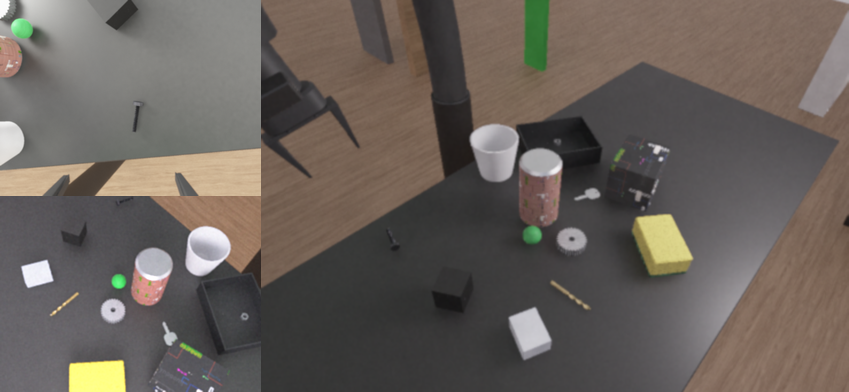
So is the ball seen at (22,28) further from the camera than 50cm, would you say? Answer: No
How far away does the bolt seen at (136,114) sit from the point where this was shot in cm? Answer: In this image, the depth of the bolt seen at (136,114) is roughly 29.8cm.
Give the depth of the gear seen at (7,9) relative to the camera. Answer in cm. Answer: Looking through the camera, the gear seen at (7,9) is about 34.1cm away.
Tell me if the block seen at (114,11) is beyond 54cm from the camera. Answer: No
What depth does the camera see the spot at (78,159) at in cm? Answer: The estimated depth of the spot at (78,159) from the camera is 34.0cm.
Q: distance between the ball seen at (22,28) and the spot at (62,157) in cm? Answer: Measured in 3D, the distance from the ball seen at (22,28) to the spot at (62,157) is 20.8cm.
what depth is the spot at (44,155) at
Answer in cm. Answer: The image puts the spot at (44,155) at a depth of 35.7cm.
